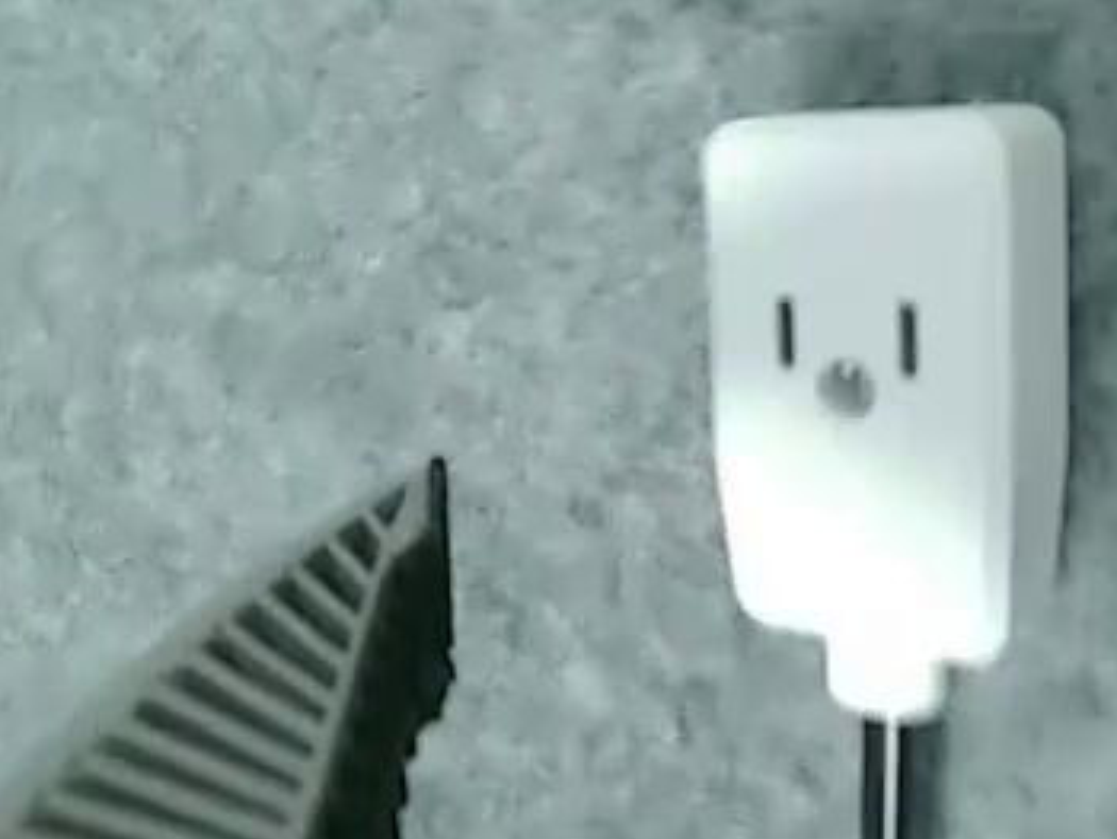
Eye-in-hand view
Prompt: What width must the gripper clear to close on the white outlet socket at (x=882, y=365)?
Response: approx. 4 centimetres

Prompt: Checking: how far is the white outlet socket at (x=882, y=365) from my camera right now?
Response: approx. 14 centimetres

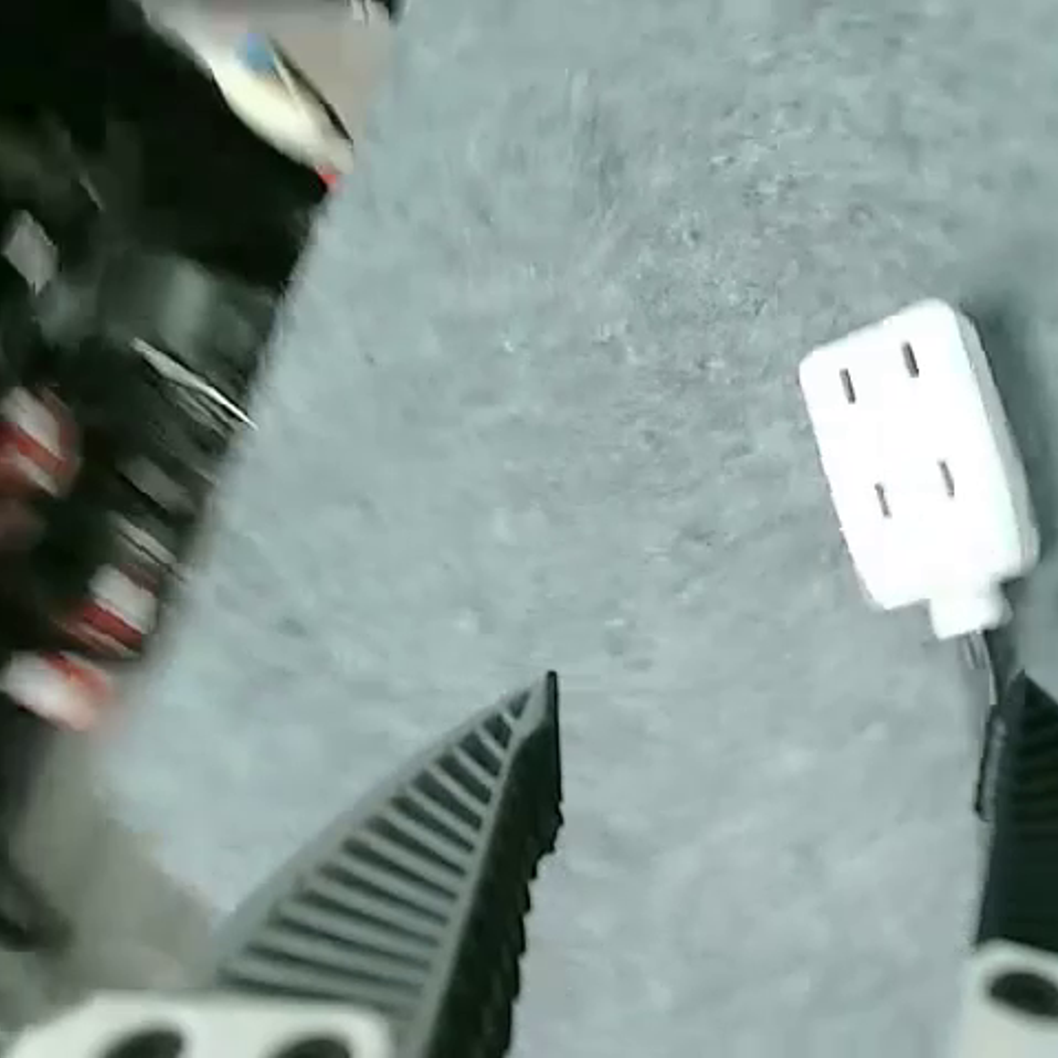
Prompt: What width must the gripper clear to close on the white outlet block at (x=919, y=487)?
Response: approx. 3 centimetres

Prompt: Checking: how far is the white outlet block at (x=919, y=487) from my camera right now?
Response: approx. 18 centimetres

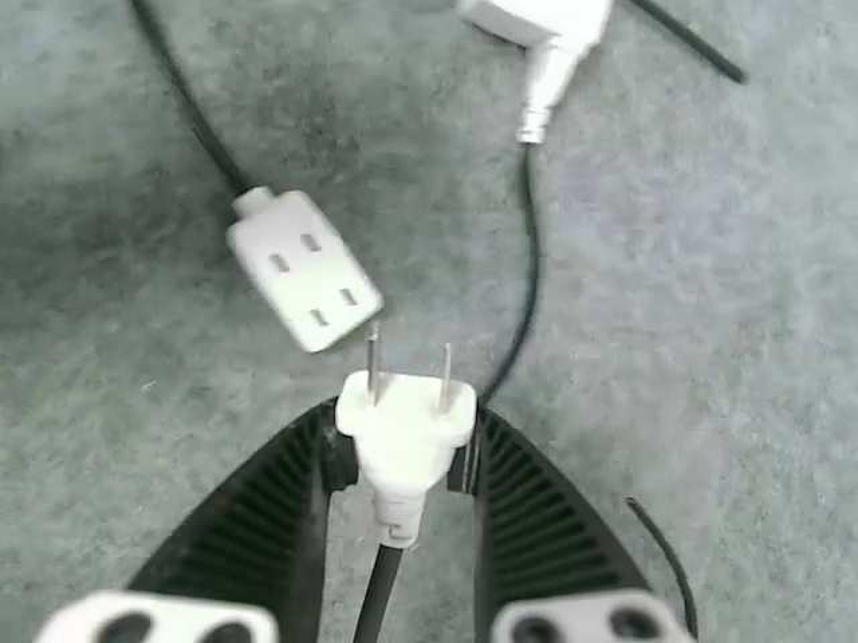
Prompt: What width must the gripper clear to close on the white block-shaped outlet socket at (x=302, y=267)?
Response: approx. 3 centimetres

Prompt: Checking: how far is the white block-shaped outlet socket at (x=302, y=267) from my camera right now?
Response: approx. 20 centimetres

